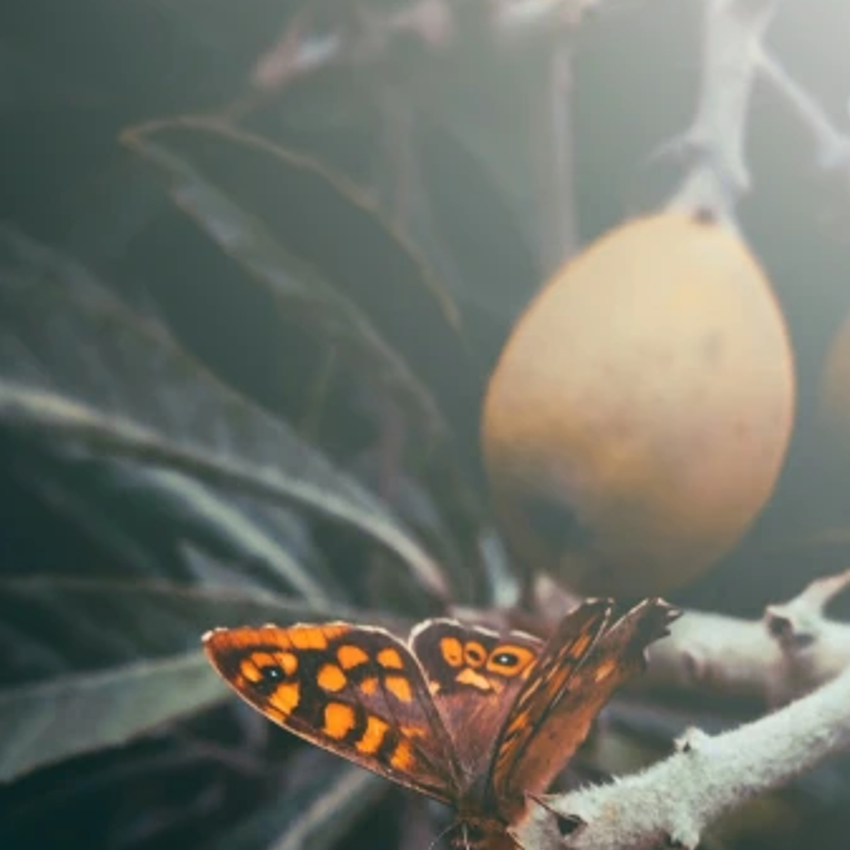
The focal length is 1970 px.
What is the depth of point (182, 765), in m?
0.257
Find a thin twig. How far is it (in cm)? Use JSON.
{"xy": [717, 13], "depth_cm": 27.4}
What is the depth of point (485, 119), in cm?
30.3
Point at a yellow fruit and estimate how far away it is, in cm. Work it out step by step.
Pixel: (639, 407)
Edges: (578, 583), (710, 220)
Size in the image = sqrt((710 - 578)^2 + (583 - 220)^2) = 386 px
Real size ≈ 4.6 cm
Depth = focal length * real size / size in the image = 1970 * 4.6 / 386 = 23.5 cm
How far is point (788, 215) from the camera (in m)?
0.293
